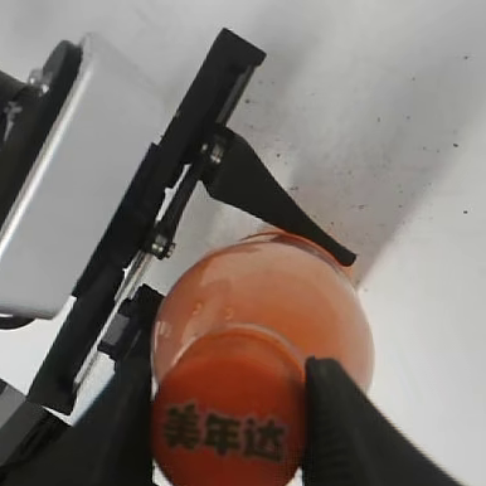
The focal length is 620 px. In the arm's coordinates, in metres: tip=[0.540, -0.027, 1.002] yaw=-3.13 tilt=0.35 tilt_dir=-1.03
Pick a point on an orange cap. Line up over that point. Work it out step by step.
Orange cap: at (231, 432)
Spot straight below the gripper: (231, 408)
Gap right in the image: about 0.001 m
Gap up in the image: about 0.000 m
Image right, in the arm's axes = (cos(yaw), sin(yaw)) = (cos(-3.13), sin(-3.13)) = (-1.000, -0.012)
Image up, in the arm's axes = (-sin(yaw), cos(yaw)) = (0.012, -1.000)
Move = gap right * image right + gap up * image up = 0.001 * (-1.000, -0.012) + 0.000 * (0.012, -1.000) = (-0.001, 0.000) m
Target = tip + move = (0.540, -0.027) + (-0.001, 0.000) = (0.539, -0.027) m
Distance to move = sqrt((-0.001)^2 + 0.000^2) = 0.001 m
Lined up to begin with (within 0.02 m)? 0.001 < 0.02, so yes
